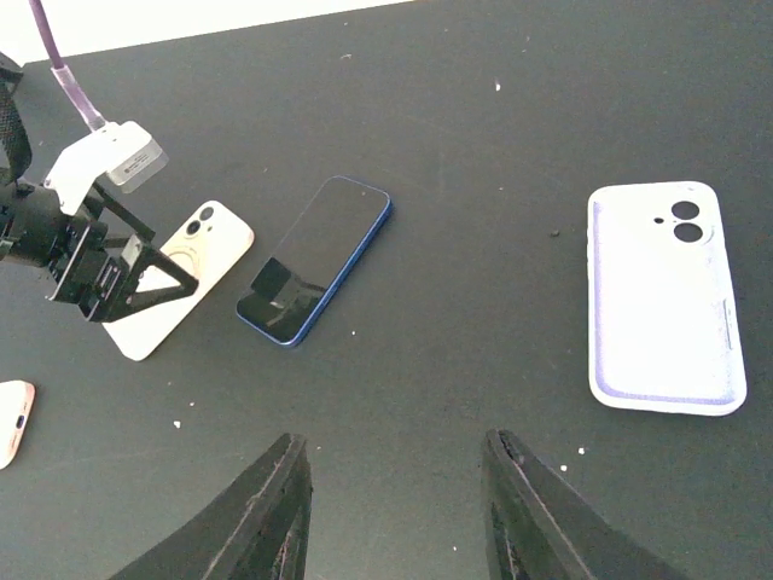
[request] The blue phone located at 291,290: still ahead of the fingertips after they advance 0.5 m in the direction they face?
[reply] Nope.
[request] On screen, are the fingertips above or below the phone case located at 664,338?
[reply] In the image, the fingertips are below the phone case located at 664,338.
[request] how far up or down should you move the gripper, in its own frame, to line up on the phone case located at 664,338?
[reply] The gripper's vertical error to the phone case located at 664,338, expressed in its own frame, is 0.073 m down.
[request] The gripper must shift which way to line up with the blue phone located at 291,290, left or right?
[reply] The answer is left.
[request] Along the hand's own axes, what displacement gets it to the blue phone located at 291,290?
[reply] In gripper coordinates, the offset from the fingertips to the blue phone located at 291,290 is 0.079 m left, 0.091 m down and 0.264 m forward.
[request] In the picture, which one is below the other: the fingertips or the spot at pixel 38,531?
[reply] The spot at pixel 38,531 appears below the fingertips in the picture.
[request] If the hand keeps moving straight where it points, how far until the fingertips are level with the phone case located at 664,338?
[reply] That'd be 0.166 m.
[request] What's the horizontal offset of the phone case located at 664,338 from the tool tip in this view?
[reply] Roughly 0.160 m right for the phone case located at 664,338.
